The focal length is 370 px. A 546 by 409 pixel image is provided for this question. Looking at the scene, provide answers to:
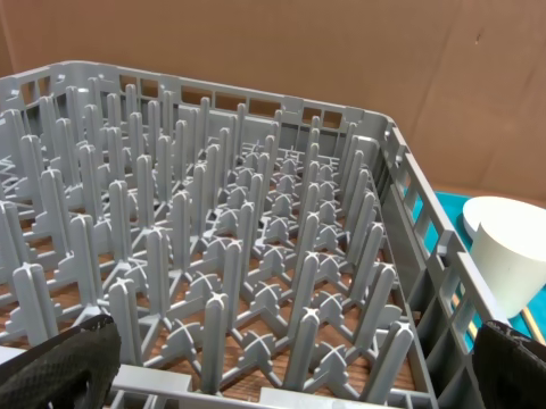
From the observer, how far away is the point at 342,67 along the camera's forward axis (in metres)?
0.55

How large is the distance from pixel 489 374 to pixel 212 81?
1.889 feet

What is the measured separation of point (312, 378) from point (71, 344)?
0.661 feet

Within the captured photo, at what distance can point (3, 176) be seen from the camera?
42.5 centimetres

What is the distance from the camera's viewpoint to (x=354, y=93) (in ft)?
1.86

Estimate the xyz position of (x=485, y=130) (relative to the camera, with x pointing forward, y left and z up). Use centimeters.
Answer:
(56.8, -34.0, 12.0)

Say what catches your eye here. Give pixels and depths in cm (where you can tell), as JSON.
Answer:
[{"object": "rack", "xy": [217, 250]}, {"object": "cup", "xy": [513, 264], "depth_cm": 29.5}]

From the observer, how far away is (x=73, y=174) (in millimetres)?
429

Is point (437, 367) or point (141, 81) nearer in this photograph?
point (437, 367)

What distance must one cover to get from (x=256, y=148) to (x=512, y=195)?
455 mm

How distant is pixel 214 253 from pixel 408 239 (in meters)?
0.19

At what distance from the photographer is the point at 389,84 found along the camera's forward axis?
1.811 ft

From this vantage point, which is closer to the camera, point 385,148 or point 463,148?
point 385,148

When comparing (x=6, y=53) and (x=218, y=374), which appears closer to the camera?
(x=218, y=374)

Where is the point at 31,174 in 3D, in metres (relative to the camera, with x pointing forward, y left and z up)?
(0.364, 0.228, 0.029)

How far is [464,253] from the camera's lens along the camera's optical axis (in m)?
0.26

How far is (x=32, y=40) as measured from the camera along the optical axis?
603 millimetres

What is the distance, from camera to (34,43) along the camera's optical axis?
0.60 metres
